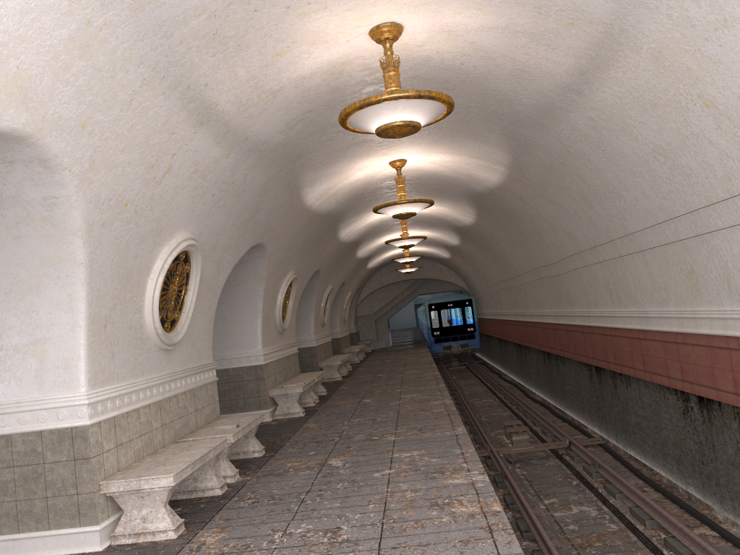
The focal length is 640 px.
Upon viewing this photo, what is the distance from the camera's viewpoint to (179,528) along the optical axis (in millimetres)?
5163

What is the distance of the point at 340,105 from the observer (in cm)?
715

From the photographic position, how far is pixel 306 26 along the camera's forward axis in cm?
513

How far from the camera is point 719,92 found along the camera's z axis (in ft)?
15.2

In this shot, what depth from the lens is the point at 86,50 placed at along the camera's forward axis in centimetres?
376

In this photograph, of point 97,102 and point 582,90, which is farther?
point 582,90

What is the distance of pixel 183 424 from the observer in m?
7.04

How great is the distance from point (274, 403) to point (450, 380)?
11221mm

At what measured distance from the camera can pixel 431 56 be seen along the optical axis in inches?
245

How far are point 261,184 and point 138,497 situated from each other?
4.11 meters

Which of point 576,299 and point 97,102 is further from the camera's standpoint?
point 576,299

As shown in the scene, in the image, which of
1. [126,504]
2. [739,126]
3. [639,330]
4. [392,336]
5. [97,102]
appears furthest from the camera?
[392,336]

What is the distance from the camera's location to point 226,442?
6.52m

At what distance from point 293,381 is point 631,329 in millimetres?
6268

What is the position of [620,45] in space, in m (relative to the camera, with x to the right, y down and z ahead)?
(1.95, -1.81, 5.00)

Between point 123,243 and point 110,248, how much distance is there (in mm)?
208

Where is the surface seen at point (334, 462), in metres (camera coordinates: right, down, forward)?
(-0.40, 2.06, 7.13)

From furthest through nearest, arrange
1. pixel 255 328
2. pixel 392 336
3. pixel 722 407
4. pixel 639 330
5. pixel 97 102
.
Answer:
pixel 392 336 > pixel 255 328 > pixel 639 330 > pixel 722 407 > pixel 97 102

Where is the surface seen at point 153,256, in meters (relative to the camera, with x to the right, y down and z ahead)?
(-2.07, -0.20, 6.13)

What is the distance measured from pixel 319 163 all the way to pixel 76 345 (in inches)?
184

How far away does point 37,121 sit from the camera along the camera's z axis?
3790 mm

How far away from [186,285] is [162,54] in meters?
3.40

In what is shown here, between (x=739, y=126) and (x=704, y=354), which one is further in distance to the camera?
(x=704, y=354)
